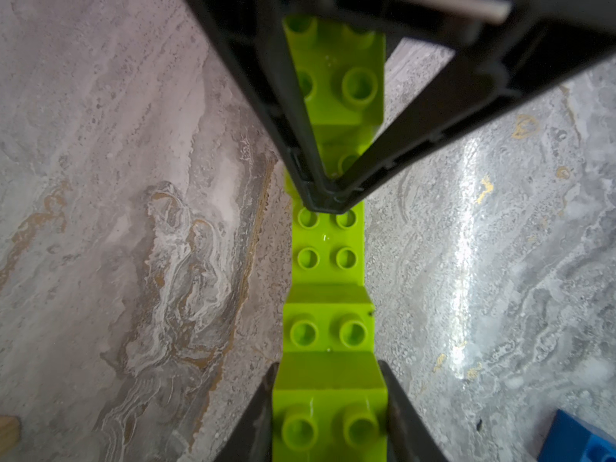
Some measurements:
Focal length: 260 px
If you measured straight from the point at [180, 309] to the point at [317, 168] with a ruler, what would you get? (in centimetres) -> 12.6 cm
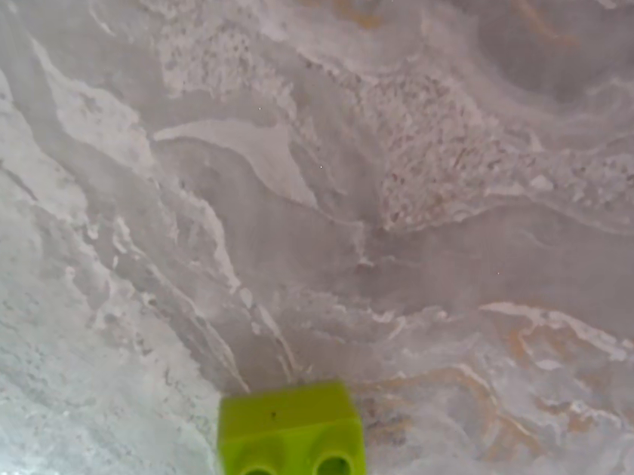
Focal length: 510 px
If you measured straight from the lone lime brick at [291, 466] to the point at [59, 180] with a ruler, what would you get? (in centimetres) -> 7.8 cm
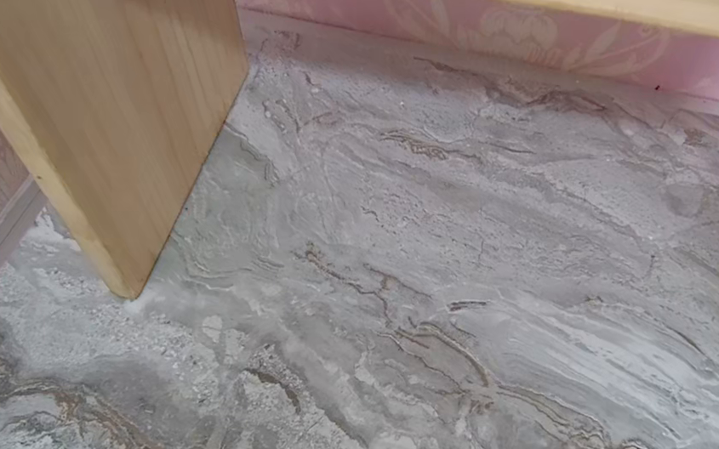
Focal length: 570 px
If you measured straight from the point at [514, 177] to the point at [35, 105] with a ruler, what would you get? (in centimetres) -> 27.9 cm
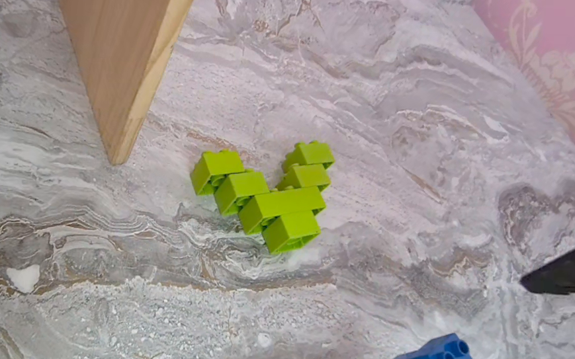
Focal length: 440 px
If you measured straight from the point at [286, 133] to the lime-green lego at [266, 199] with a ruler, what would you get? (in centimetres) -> 11.5 cm
